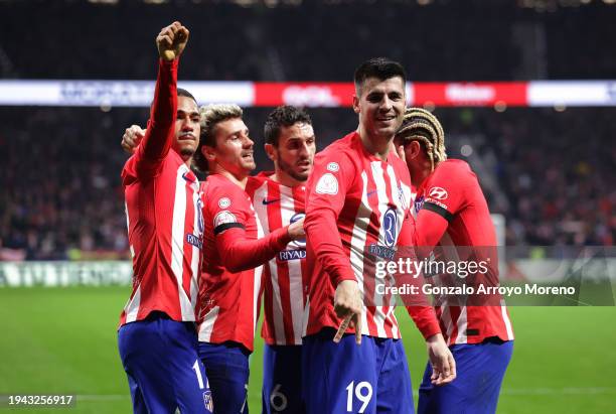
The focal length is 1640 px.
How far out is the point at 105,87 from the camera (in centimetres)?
5344

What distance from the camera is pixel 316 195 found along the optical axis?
7137 millimetres

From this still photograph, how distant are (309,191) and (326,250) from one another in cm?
55

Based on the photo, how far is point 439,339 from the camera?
7.69 m

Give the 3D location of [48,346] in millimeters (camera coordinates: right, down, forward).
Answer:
(-3903, 2092, 24672)

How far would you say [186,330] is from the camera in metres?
7.90

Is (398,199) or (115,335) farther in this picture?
(115,335)

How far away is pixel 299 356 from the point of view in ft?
31.4

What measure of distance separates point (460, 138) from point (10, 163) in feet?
63.9

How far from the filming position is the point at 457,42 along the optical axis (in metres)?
72.1

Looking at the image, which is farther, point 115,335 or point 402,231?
point 115,335

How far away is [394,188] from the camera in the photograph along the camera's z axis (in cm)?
789

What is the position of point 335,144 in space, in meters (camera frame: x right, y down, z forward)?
(0.13, -0.30, 7.75)

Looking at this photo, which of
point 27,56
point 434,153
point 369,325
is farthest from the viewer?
point 27,56

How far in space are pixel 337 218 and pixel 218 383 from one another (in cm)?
186

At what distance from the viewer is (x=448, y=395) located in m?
8.26

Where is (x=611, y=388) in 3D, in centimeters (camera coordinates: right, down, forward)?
(346, 206, 1866)

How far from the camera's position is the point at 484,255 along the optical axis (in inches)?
337

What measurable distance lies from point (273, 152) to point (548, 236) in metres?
48.5

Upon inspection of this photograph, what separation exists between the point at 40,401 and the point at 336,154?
9.33 m

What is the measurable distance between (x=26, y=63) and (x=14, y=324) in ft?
121

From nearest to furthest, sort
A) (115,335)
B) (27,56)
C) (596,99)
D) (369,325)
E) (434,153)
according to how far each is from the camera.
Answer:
(369,325)
(434,153)
(115,335)
(596,99)
(27,56)
